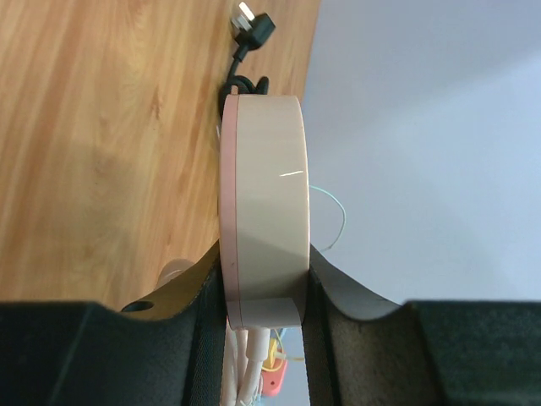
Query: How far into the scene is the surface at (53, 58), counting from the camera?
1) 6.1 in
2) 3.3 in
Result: 1)
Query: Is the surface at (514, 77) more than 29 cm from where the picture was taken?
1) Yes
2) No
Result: 1)
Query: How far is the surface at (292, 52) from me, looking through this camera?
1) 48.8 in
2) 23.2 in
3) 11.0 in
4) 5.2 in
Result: 2)
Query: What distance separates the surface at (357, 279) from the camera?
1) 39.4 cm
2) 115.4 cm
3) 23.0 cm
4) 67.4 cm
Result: 4)
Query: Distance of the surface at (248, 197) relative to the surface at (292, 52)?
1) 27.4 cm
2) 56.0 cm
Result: 2)
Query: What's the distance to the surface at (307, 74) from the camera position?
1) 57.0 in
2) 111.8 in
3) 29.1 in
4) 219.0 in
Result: 3)
